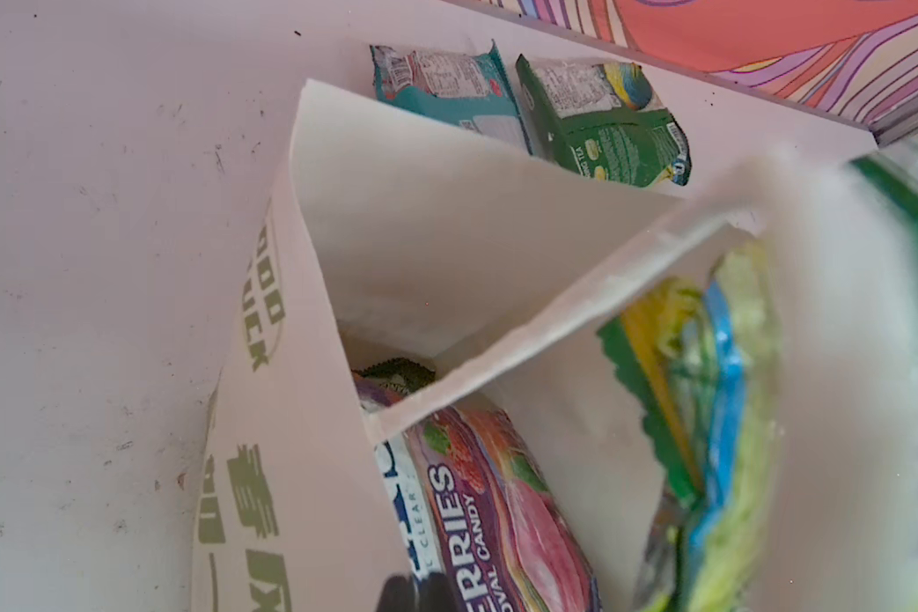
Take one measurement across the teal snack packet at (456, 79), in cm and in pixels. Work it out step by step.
Physical size ≈ 12.7 cm
Edge pixels: (371, 50), (514, 100)
Size in pixels = √((514 − 371)² + (100 − 50)²) = 151 px
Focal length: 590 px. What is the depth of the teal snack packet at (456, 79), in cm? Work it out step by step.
Depth = focal length × physical size ÷ size in pixels = 590 × 12.7 ÷ 151 = 49.6 cm
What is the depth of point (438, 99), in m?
0.46
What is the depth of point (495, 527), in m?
0.23
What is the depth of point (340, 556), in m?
0.11
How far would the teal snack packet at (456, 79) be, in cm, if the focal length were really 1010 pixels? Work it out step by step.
Depth = focal length × physical size ÷ size in pixels = 1010 × 12.7 ÷ 151 = 84.9 cm
